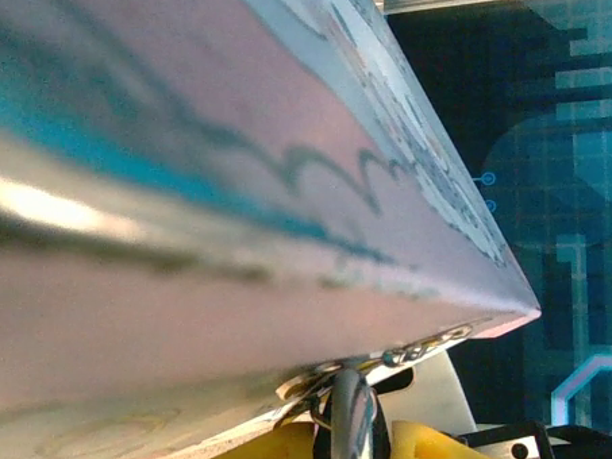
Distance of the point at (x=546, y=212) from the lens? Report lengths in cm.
About 63.6 centimeters
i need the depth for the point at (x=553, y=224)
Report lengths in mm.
About 630 millimeters
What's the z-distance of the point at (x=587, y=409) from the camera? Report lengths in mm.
About 575 millimeters
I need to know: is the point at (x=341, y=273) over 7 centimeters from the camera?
No
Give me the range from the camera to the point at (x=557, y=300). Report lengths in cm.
About 61.0 centimeters
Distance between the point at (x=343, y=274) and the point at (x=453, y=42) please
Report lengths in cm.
About 74.4 centimeters
